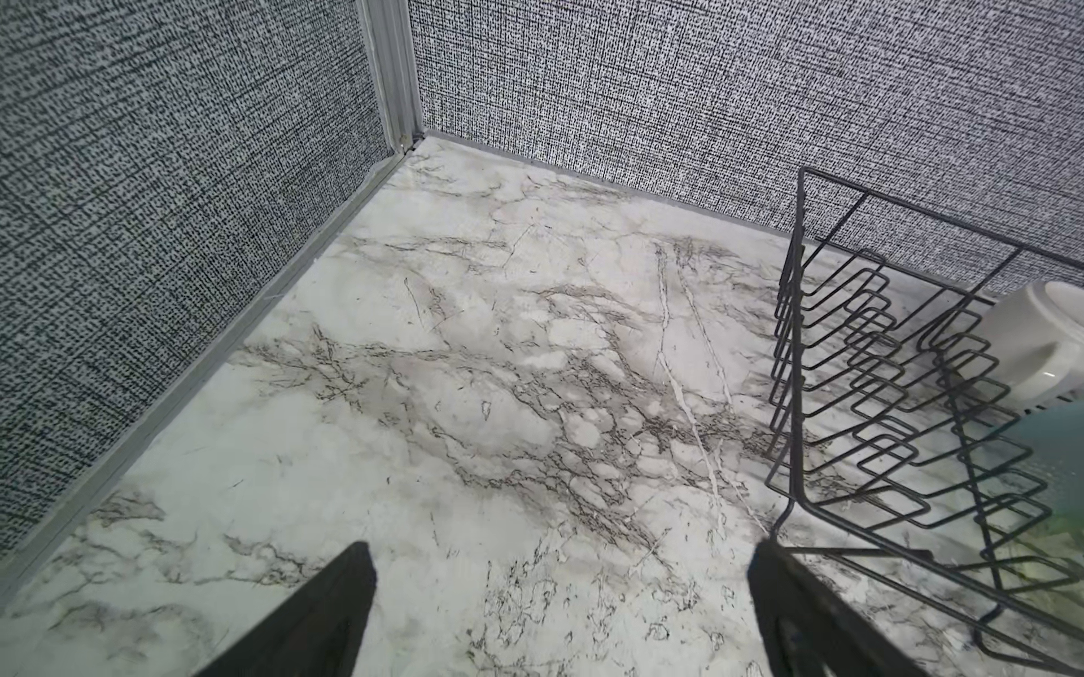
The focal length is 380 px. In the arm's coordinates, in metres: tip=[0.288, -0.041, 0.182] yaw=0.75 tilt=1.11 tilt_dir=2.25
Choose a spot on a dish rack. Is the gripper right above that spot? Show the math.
Dish rack: at (931, 469)
Spot straight below the gripper: (512, 615)
Error right in the picture: about 0.371 m
Error up in the picture: about 0.102 m
Picture right, in the arm's axes = (cos(yaw), sin(yaw)) = (cos(0.75), sin(0.75)) = (0.732, 0.682)
Picture up, in the arm's axes = (-sin(yaw), cos(yaw)) = (-0.682, 0.732)
Move = error right * picture right + error up * picture up = 0.371 * (0.732, 0.682) + 0.102 * (-0.682, 0.732) = (0.202, 0.328) m
Goal = tip + move = (0.288, -0.041) + (0.202, 0.328) = (0.490, 0.287) m
Distance to move = sqrt(0.202^2 + 0.328^2) = 0.385 m
Lined up (within 0.02 m)? 0.385 >= 0.02, so no
